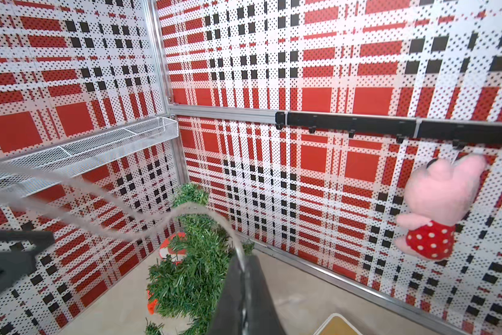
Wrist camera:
### Please estimate the real-world length of the pink plush toy, taking its longest visible dimension.
(A) 10.5 centimetres
(B) 17.9 centimetres
B

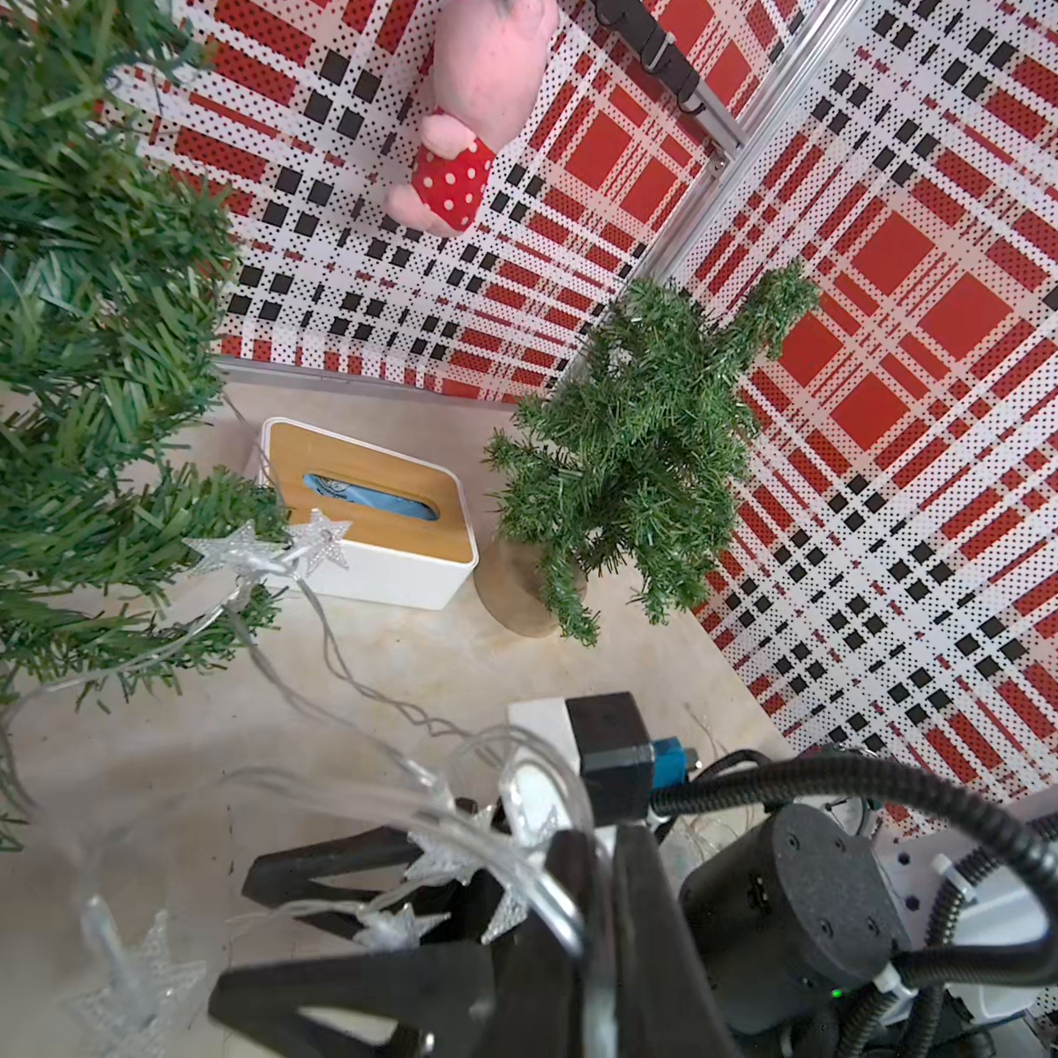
### Please estimate the real-world length of the wooden lid, taking its longest visible dimension.
(A) 4.2 centimetres
(B) 8.3 centimetres
(C) 2.1 centimetres
(D) 16.7 centimetres
D

